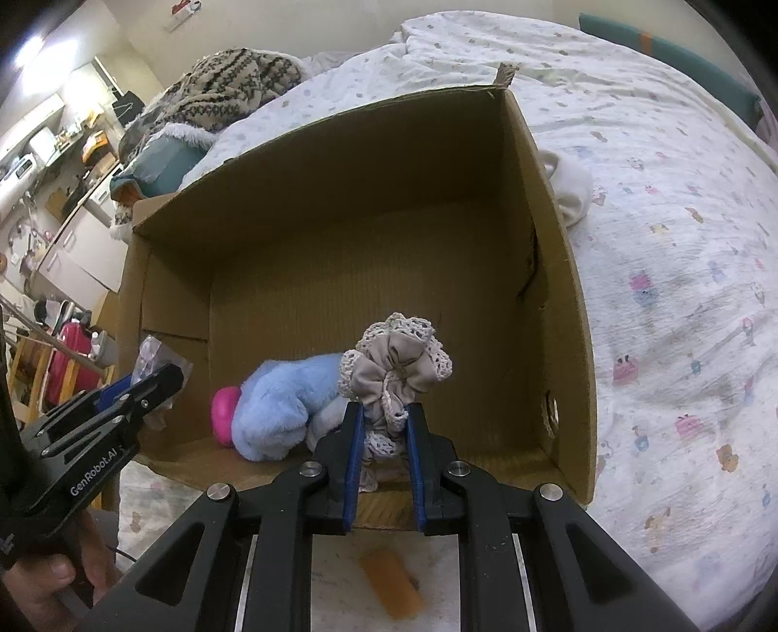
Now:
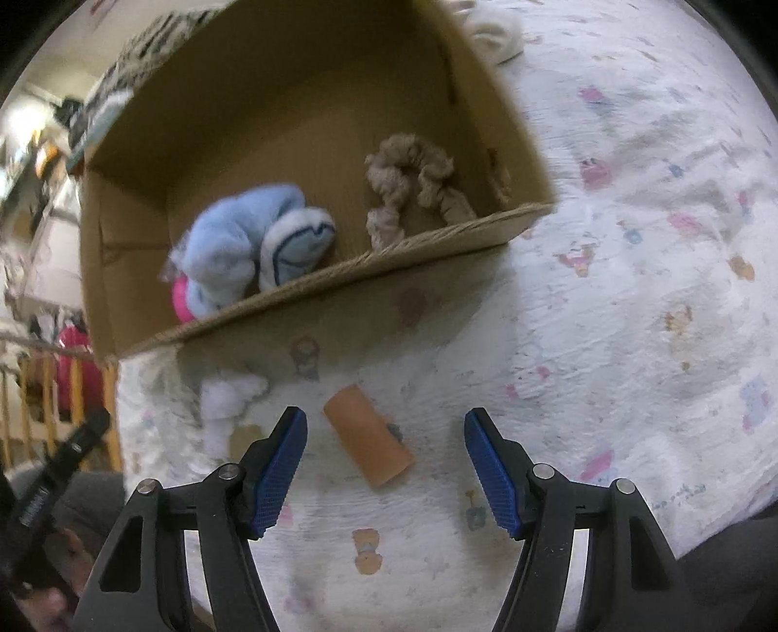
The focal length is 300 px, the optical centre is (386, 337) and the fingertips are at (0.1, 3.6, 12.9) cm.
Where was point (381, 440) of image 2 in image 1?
[404, 589]
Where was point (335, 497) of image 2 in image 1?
[351, 617]
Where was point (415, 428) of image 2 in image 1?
[432, 584]
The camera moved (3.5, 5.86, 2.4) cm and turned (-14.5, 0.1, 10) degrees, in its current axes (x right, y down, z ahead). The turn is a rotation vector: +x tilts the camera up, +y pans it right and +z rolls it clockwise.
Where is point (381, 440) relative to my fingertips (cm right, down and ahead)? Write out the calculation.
Match in image 1: (404, 589)
Lens distortion: too large to triangulate
Depth ~ 13.9 cm
Right of the camera ~ -0.3 cm
Down from the camera ~ 5.0 cm
From the fingertips = (right, down, depth) - fingertips = (-0.3, 5.0, 13.9) - (0.1, 3.6, 12.9) = (-0.4, 1.4, 1.0) cm
Would the fingertips close on that exact spot? maybe
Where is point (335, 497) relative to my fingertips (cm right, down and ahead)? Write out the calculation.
Match in image 1: (351, 617)
Lens distortion: too large to triangulate
Depth ~ 15.1 cm
Right of the camera ~ -2.9 cm
Down from the camera ~ 9.1 cm
From the fingertips = (right, down, depth) - fingertips = (-2.9, 9.1, 15.1) - (0.1, 3.6, 12.9) = (-3.0, 5.5, 2.2) cm
Would the fingertips close on that exact spot? no
